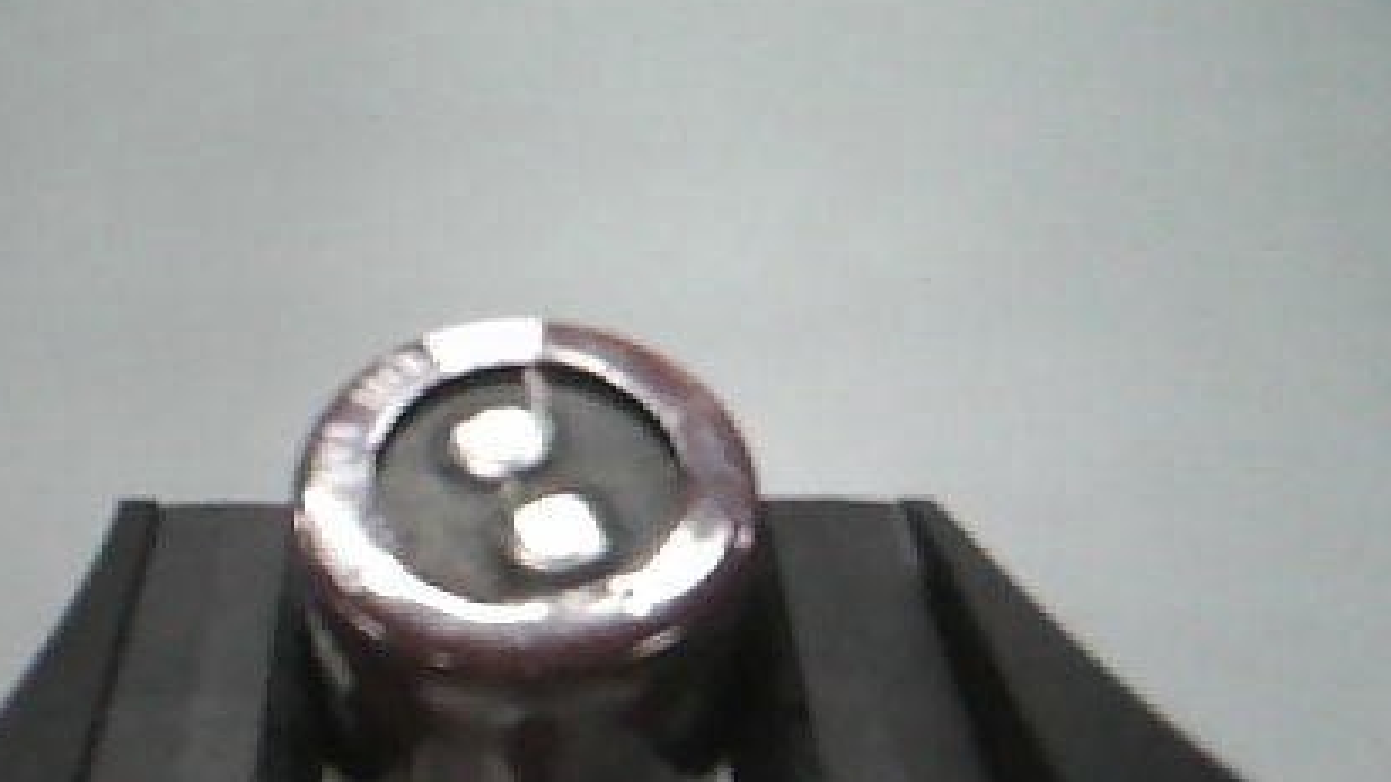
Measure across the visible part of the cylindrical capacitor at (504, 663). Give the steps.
True span ≈ 2.8 cm
Opposite edges: (323, 663), (719, 663)
Apparent span = 719 - 323 = 396 px
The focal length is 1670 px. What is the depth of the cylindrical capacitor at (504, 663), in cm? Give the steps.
Distance from the camera = focal length * true span / apparent span = 1670 * 2.8 / 396 = 11.8 cm
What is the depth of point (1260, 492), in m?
1.333
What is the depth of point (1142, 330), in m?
1.446
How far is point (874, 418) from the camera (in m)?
1.400
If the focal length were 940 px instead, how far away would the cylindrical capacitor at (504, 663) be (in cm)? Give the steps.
Distance from the camera = focal length * true span / apparent span = 940 * 2.8 / 396 = 6.6 cm
